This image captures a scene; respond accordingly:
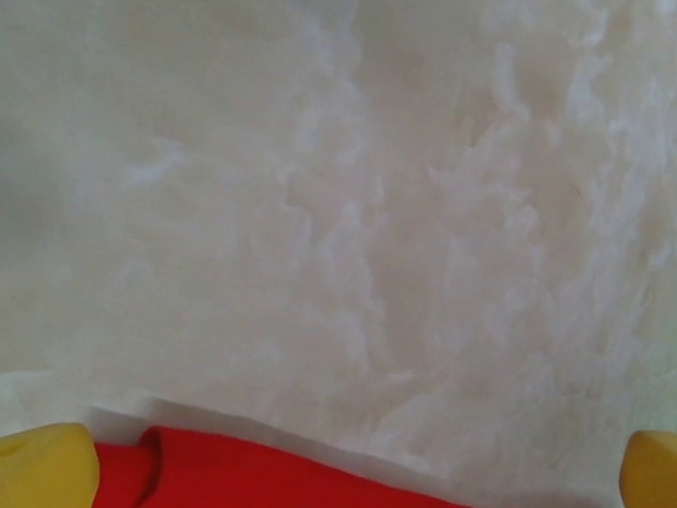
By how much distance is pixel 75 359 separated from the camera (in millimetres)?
136

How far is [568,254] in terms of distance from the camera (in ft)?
0.815

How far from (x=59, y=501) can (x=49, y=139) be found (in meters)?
0.080

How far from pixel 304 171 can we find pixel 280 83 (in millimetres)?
26

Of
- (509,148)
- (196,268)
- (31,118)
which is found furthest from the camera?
(509,148)

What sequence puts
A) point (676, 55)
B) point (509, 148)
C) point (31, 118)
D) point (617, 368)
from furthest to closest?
1. point (617, 368)
2. point (676, 55)
3. point (509, 148)
4. point (31, 118)

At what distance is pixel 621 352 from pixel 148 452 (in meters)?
0.264

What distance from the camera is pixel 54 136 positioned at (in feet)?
0.408

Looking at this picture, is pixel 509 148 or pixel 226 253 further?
pixel 509 148

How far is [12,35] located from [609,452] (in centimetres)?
35.2

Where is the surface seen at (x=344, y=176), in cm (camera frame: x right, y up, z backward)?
(0.2, 2.5, -17.0)

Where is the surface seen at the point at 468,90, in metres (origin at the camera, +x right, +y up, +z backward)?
(0.047, 0.060, -0.192)

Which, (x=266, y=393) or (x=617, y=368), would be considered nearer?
(x=266, y=393)

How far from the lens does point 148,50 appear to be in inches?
5.18

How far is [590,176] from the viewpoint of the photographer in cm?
24.6

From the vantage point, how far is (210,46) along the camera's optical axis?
0.139 m

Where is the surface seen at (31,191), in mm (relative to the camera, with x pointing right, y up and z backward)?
(-71, 14, -124)

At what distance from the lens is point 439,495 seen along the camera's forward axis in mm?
231

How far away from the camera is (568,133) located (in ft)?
0.755

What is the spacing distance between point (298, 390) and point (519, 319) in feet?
0.372

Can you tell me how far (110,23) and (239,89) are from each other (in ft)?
0.114

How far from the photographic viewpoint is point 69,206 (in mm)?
129

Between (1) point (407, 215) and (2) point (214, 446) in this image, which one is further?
(1) point (407, 215)
